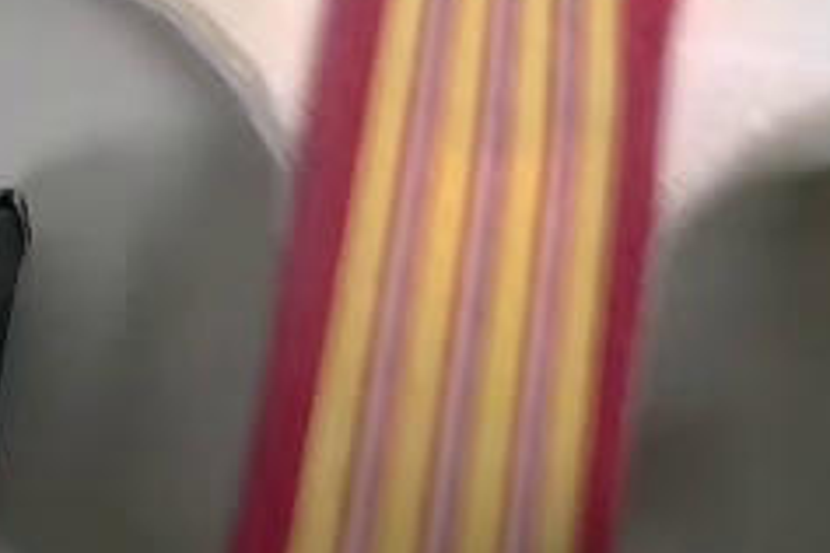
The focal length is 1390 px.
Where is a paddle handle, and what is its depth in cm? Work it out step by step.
Location: (436, 488)
Opposite edges: (261, 414), (620, 477)
Size in pixels = √((620 − 261)² + (477 − 414)²) = 364 px
Actual size ≈ 2.4 cm
Depth = focal length × actual size / size in pixels = 1390 × 2.4 / 364 = 9.2 cm
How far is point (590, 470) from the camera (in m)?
0.092
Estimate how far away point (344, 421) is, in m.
0.091
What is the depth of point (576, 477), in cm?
9.1
